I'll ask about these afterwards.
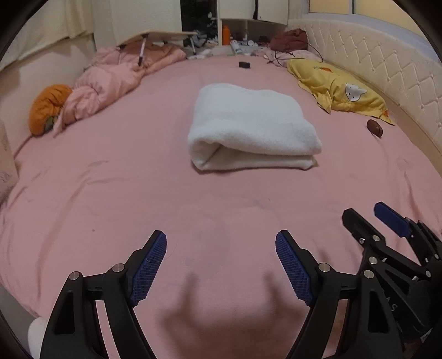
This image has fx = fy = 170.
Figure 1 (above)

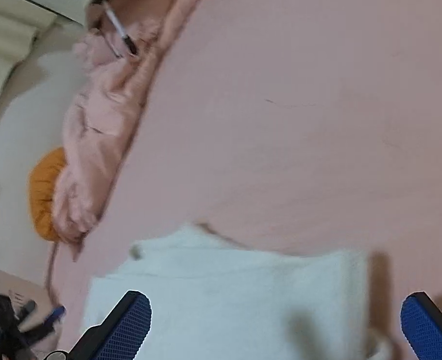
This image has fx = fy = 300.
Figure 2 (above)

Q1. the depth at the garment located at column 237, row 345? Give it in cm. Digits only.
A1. 17.3

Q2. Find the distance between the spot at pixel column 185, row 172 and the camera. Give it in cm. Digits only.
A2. 37.6

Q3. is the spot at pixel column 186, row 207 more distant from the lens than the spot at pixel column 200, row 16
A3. no

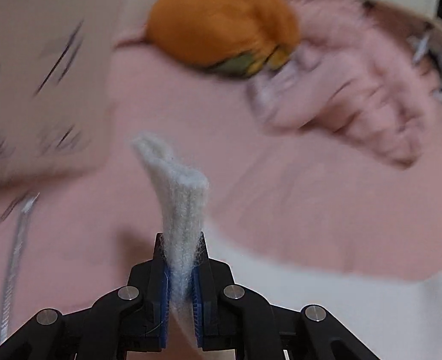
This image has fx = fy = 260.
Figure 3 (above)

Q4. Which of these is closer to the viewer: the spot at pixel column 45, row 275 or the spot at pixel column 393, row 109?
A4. spot at pixel column 45, row 275

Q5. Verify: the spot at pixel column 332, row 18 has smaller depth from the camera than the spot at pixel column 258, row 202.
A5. no

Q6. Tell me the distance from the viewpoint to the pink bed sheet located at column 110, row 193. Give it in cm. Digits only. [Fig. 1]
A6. 26.1

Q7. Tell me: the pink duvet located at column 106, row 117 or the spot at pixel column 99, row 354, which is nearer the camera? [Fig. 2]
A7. spot at pixel column 99, row 354

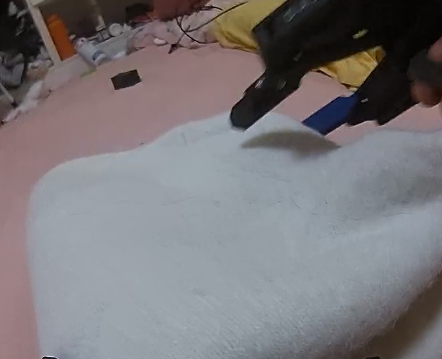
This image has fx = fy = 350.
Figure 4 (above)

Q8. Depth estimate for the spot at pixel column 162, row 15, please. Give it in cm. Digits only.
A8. 121.1

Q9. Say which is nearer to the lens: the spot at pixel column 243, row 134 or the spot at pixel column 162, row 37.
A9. spot at pixel column 243, row 134

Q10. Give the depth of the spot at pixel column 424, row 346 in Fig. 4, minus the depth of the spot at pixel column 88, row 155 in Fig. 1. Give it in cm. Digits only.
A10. -21.1

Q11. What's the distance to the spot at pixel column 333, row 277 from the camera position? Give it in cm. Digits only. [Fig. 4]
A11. 10.7

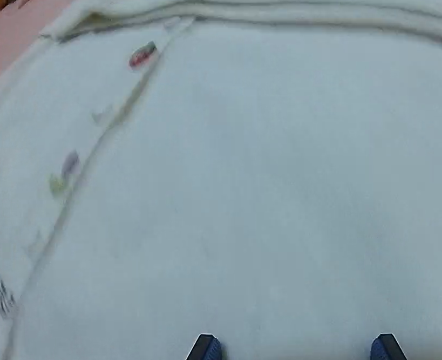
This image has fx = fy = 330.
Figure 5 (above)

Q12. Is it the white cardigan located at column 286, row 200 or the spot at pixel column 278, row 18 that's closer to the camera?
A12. white cardigan located at column 286, row 200

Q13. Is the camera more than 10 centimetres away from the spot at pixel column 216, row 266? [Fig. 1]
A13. yes

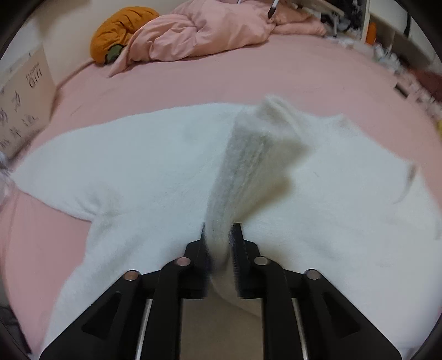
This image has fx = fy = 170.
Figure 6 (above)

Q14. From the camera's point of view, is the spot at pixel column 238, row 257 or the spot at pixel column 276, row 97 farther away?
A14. spot at pixel column 276, row 97

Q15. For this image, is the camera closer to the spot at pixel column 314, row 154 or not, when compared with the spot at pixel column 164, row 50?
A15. yes

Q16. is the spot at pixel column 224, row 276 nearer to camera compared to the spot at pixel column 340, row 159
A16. yes

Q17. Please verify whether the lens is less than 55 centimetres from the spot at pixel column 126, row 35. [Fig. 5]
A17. yes

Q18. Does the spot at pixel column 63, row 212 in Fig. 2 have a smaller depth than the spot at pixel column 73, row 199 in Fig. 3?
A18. no

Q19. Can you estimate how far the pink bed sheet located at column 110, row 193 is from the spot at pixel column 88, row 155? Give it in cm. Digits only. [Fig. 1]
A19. 19.3

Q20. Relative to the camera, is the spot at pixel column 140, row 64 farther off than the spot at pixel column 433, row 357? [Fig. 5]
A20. yes

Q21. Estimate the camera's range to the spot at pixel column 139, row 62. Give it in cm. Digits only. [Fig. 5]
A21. 22.3

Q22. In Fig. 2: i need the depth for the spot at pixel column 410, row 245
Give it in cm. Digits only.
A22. 12.5

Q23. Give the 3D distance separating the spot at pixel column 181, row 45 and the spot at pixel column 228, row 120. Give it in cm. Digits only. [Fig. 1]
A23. 148.0

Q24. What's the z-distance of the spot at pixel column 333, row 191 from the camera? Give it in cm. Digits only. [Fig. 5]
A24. 12.5

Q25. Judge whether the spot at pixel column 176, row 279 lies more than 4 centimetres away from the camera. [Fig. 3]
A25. yes

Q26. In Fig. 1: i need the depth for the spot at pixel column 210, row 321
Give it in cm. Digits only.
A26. 14.4

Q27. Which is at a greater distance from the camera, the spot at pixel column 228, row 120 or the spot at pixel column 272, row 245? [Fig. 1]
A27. spot at pixel column 228, row 120

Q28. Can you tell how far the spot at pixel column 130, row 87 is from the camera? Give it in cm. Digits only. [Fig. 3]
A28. 44.1

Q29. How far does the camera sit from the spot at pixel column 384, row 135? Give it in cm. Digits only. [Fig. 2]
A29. 16.3

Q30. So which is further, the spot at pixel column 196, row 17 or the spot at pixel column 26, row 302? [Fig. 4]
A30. spot at pixel column 196, row 17

